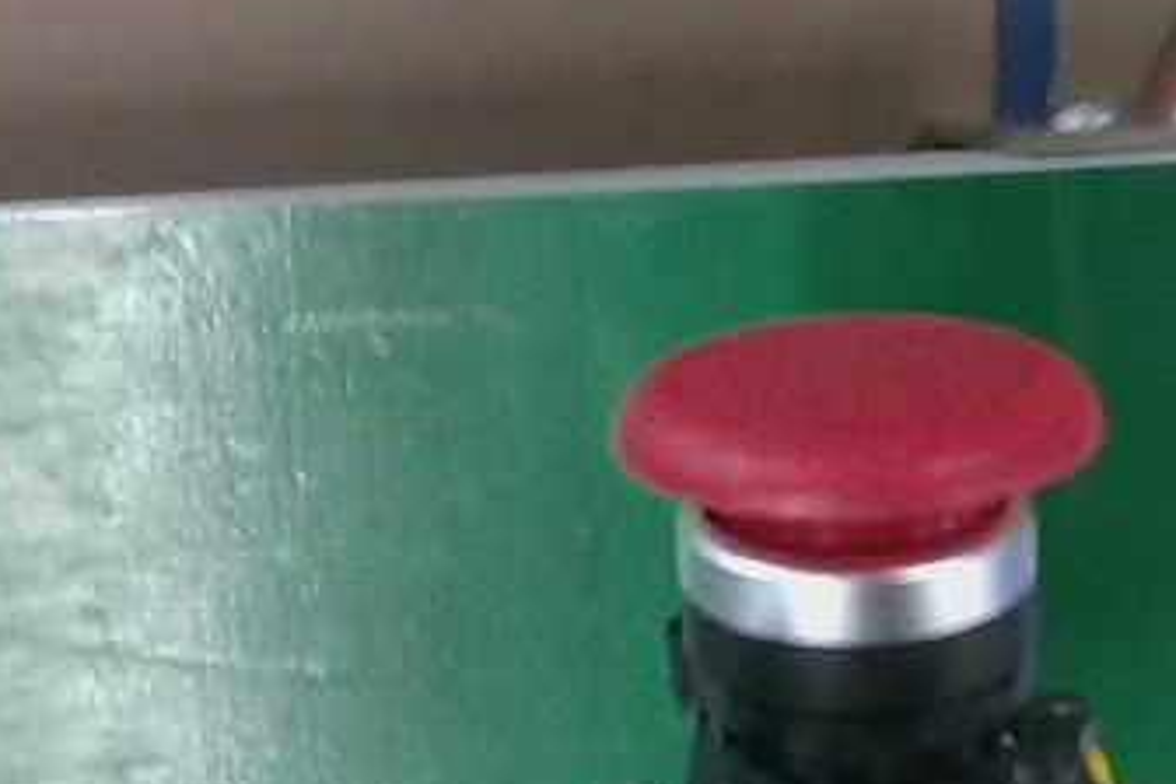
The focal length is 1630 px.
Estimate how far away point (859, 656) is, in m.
0.136
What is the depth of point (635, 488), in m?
0.203
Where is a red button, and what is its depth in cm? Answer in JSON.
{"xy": [883, 435], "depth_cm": 13.7}
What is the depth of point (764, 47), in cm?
26.3
